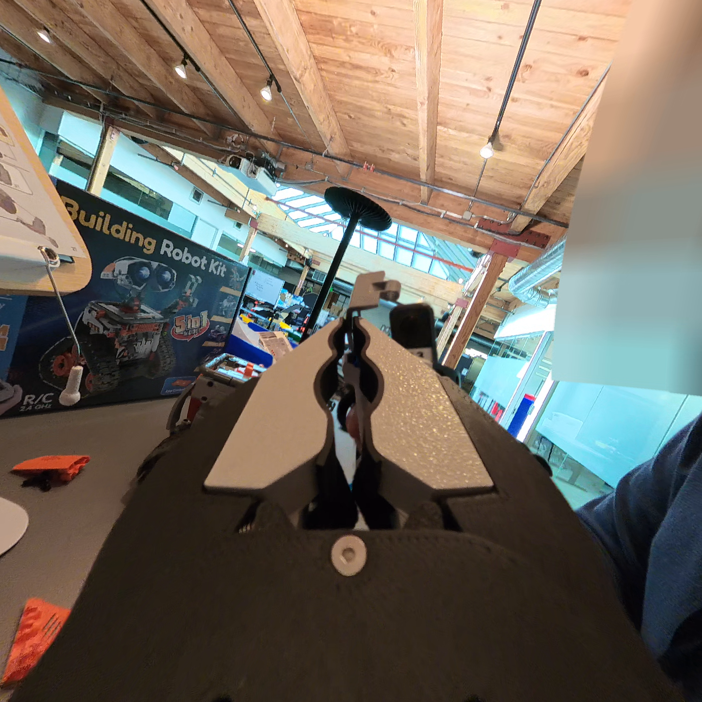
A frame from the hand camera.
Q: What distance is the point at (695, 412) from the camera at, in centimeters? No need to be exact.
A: 228 cm
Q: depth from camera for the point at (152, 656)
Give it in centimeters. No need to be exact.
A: 4 cm
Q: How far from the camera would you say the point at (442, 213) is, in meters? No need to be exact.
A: 4.04 m
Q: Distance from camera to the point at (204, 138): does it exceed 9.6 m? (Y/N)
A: N
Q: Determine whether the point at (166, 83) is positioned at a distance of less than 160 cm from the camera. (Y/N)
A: N
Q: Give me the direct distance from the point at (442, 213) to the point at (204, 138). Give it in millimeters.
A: 3763 mm
